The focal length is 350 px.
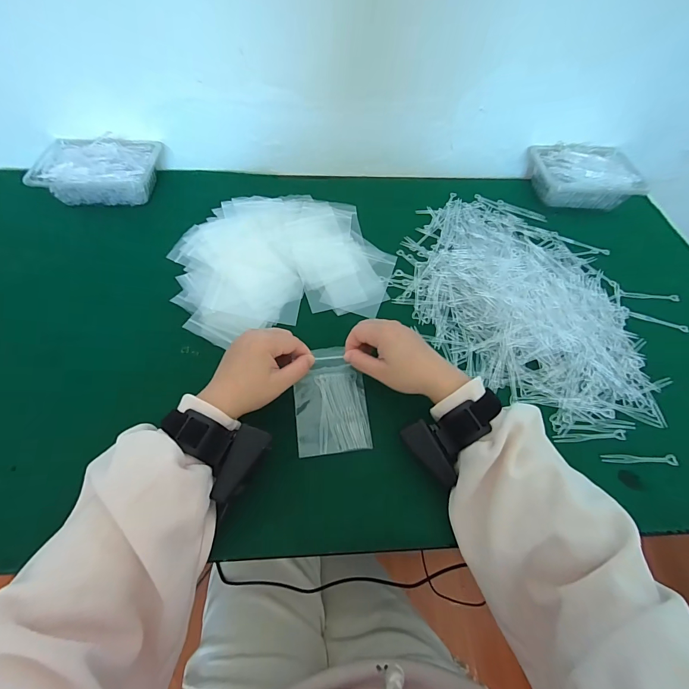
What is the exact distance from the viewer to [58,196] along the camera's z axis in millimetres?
545

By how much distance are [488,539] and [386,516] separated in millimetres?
103

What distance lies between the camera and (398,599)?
47.7 centimetres

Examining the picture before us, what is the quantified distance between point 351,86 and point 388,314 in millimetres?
408

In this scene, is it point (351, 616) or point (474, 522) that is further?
point (351, 616)

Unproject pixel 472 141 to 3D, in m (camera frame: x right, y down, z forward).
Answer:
(0.233, -0.369, 0.635)

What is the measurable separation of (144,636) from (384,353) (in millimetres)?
321

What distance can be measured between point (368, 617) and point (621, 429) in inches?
15.66

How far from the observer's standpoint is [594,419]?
1.342ft

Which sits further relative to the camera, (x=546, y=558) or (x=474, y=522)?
(x=474, y=522)

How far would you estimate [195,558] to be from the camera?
0.984ft

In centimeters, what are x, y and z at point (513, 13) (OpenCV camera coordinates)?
(29.9, -58.4, 61.8)

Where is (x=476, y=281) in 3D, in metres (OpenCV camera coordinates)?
(0.186, -0.090, 0.495)

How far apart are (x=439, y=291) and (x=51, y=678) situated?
1.681 ft

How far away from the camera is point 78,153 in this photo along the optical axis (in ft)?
1.808

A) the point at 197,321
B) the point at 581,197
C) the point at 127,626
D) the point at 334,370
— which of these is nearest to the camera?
the point at 127,626

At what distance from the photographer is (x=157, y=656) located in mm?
294

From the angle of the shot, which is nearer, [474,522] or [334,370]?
[474,522]

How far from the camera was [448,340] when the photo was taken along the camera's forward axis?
0.465m

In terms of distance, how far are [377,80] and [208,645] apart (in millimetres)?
851

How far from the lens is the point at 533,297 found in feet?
1.536

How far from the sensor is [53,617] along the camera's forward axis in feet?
0.810

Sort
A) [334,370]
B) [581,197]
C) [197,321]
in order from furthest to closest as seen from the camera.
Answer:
[581,197] > [197,321] > [334,370]
